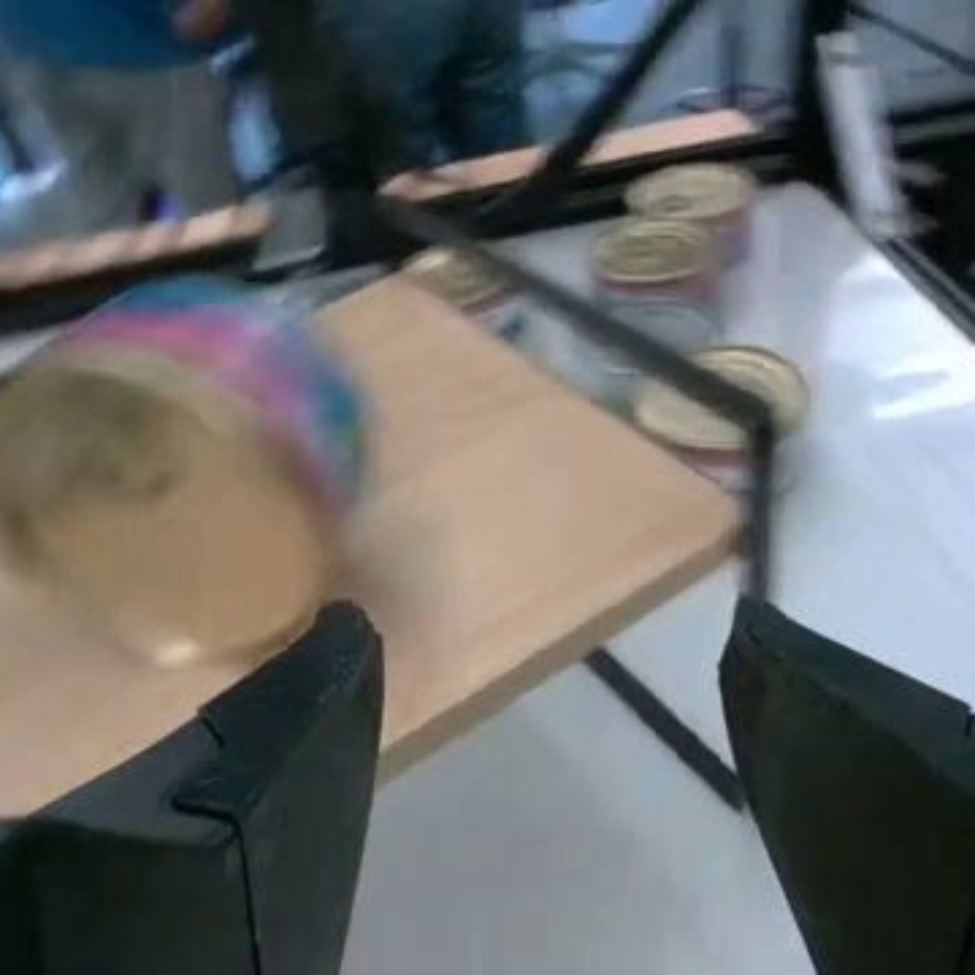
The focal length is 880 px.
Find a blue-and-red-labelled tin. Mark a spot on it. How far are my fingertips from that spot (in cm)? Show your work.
Where the fingertips would meet: pixel (550, 650), depth ≈ 11.0 cm
Blue-and-red-labelled tin: pixel (163, 461), depth ≈ 19.1 cm
Ahead = object depth − fingertip depth = 19.1 − 11.0 = 8.1 cm
Right of the fingertips ≈ -7.7 cm
Down from the fingertips ≈ -2.7 cm
Distance = √(ahead² + right² + down²) = √(8.1² + (-7.7)² + (-2.7)²) = 11.5 cm
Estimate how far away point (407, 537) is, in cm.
23.9
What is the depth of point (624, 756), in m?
0.35
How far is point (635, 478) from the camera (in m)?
0.24
